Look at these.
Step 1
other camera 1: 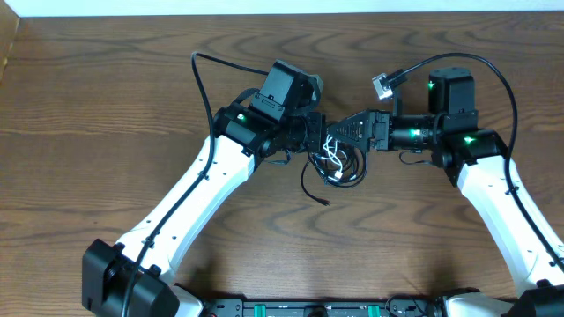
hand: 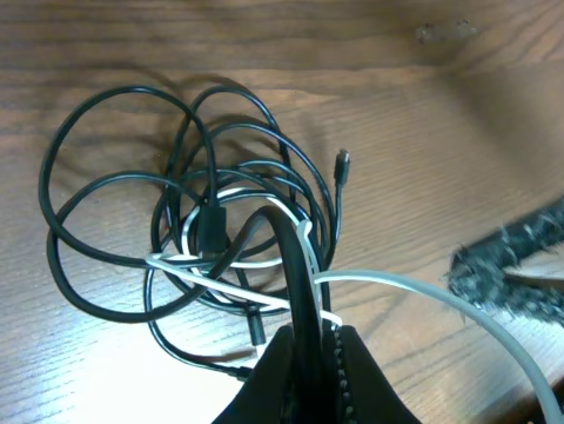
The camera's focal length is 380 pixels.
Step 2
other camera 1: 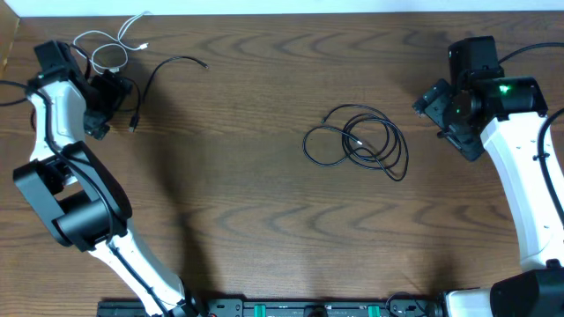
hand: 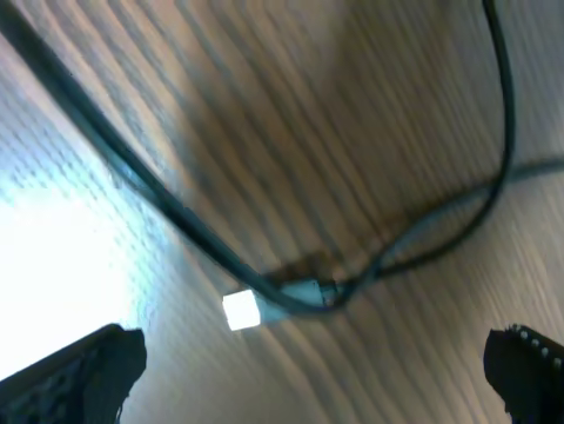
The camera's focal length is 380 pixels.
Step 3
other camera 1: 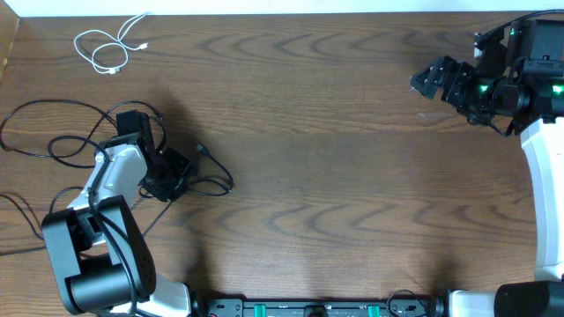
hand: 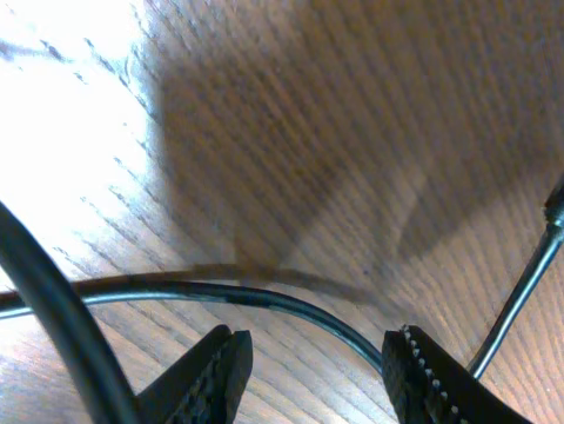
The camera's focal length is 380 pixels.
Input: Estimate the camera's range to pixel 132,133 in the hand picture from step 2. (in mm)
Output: 138mm
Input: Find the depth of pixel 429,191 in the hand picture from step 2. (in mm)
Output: 167mm
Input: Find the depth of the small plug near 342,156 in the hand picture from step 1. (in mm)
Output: 294mm
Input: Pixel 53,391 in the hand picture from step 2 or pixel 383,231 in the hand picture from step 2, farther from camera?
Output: pixel 383,231 in the hand picture from step 2
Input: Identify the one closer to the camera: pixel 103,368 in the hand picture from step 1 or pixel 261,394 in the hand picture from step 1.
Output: pixel 261,394 in the hand picture from step 1
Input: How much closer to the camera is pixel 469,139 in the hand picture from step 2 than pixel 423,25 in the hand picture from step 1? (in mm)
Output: 181mm
